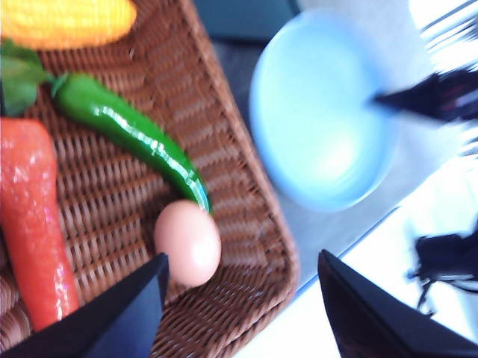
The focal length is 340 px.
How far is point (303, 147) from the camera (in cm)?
37.2
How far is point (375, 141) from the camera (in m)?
0.401
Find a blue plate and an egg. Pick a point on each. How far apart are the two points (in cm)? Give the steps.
Blue plate: pixel (326, 142), depth ≈ 39.2 cm
Egg: pixel (187, 231), depth ≈ 22.5 cm
Offset in the image plane ≈ 15.1 cm
Depth offset = 39.2 - 22.5 = 16.7 cm
Distance = √(offset in the image plane² + depth offset²) = √(15.1² + 16.7²) = 22.5 cm
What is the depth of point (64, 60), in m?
0.244
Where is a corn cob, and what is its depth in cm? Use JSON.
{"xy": [37, 24], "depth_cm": 19.8}
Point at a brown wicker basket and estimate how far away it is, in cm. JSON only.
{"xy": [161, 67], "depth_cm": 27.5}
